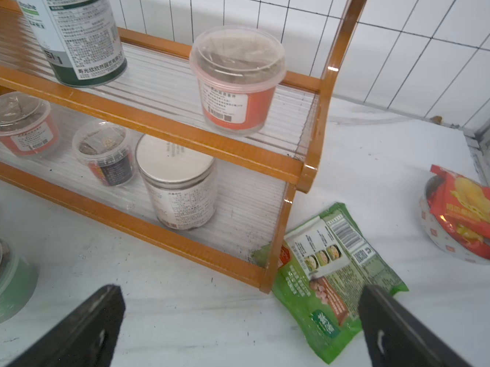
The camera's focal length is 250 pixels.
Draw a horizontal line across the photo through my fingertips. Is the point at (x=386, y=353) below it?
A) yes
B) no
A)
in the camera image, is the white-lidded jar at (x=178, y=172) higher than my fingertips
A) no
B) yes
B)
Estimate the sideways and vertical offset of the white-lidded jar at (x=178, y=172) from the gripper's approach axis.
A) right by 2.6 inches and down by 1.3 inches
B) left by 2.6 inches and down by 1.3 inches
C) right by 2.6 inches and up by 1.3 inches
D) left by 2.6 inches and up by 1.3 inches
B)
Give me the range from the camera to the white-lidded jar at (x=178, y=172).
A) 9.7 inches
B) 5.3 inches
A)
